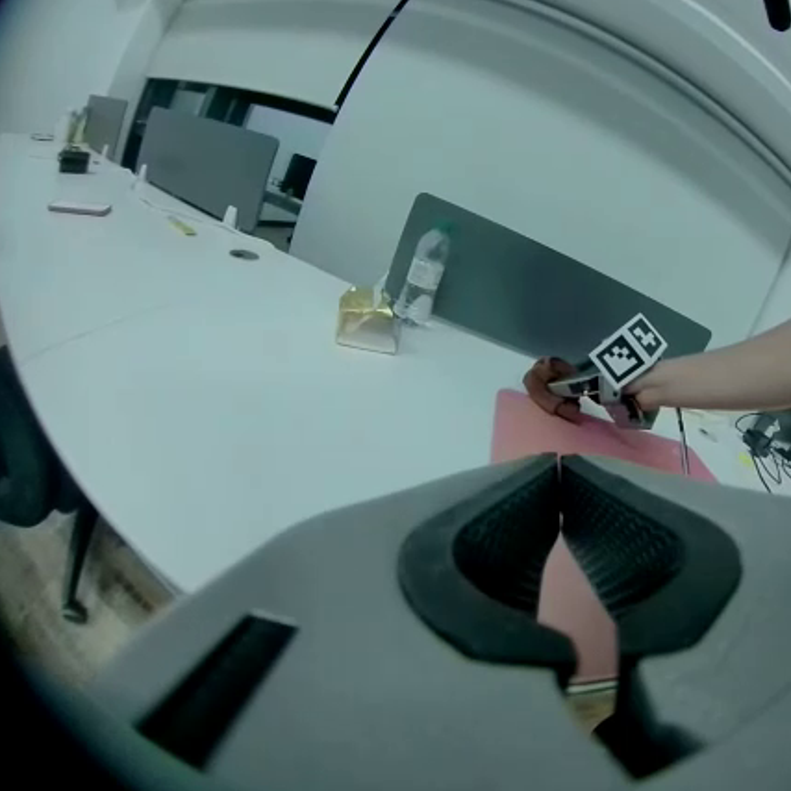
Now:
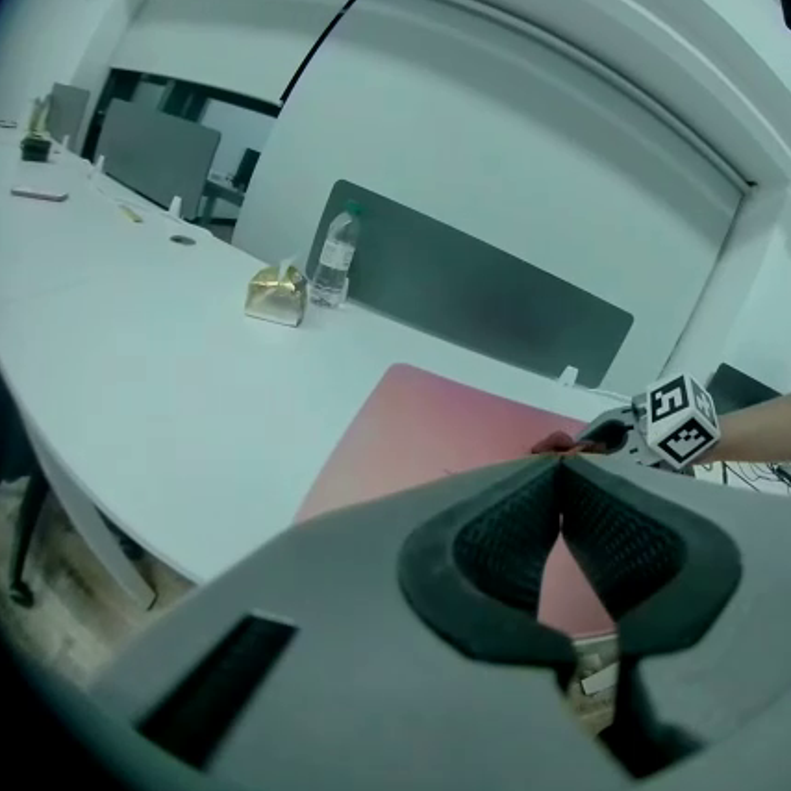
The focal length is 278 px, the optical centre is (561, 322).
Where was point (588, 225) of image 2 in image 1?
[658, 235]
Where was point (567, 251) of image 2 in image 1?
[638, 261]
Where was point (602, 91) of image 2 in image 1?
[670, 97]
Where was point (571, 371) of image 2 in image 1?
hidden
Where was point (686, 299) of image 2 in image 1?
[749, 308]
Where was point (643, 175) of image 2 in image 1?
[711, 183]
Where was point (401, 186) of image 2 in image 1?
[471, 195]
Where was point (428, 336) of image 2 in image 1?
[515, 353]
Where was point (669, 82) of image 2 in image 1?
[737, 89]
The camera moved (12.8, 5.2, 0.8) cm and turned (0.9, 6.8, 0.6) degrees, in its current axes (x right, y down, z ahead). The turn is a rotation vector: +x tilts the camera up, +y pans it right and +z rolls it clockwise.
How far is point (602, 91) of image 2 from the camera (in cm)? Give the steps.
Match in image 1: (670, 97)
Lens distortion: too large to triangulate
Estimated depth ≈ 83.2 cm
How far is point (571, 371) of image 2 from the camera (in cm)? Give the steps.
Match in image 1: hidden, so can't triangulate
Estimated depth ≈ 73.7 cm
